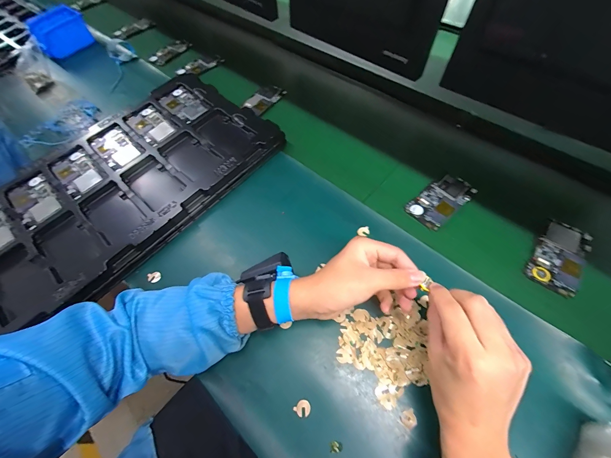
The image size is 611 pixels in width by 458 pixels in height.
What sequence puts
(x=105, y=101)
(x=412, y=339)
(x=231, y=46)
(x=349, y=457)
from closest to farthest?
(x=349, y=457)
(x=412, y=339)
(x=105, y=101)
(x=231, y=46)

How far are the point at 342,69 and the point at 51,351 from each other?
0.76 metres

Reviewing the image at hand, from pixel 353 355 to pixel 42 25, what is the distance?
1075mm

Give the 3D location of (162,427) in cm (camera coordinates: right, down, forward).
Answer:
(-25.2, 34.9, 47.5)

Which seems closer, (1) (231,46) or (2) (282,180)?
(2) (282,180)

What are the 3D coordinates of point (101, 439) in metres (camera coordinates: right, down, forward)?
(-0.722, 0.746, 0.956)

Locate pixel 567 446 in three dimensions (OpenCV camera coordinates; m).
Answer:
(0.287, 0.239, 0.297)

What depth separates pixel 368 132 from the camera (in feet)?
2.32

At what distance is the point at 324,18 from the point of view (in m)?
0.64

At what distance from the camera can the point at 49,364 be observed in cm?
24.7

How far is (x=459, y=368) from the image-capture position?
0.23m

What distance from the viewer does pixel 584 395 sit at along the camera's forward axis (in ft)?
1.03

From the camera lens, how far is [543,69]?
39.9 centimetres

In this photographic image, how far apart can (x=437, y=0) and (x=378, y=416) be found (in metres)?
0.65

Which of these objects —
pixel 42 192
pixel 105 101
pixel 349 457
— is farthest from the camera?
pixel 105 101

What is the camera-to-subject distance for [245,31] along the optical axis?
31.02 inches

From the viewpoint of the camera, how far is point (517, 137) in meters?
0.59

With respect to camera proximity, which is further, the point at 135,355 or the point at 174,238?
the point at 174,238

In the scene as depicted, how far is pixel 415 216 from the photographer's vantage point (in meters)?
0.46

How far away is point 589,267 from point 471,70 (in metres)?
0.40

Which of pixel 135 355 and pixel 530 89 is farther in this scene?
pixel 530 89

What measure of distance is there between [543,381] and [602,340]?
195mm

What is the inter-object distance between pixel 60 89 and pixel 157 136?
1.332ft
